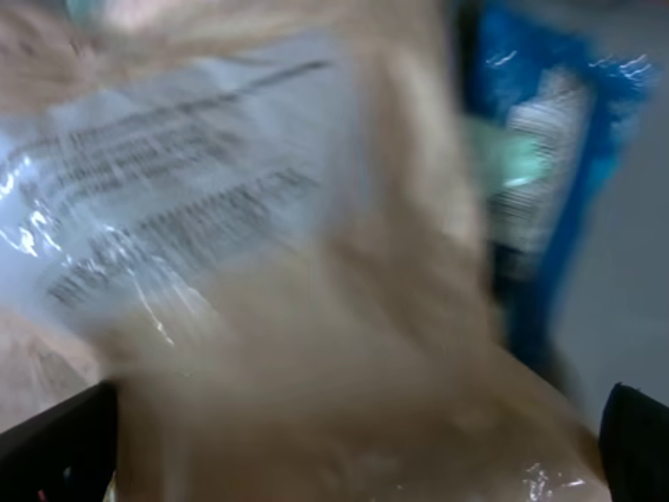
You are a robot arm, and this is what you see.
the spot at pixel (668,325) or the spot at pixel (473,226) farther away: the spot at pixel (668,325)
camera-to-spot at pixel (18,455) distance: 2.7 inches
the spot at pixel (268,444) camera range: 4.2 inches
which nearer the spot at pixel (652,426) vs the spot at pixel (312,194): the spot at pixel (652,426)
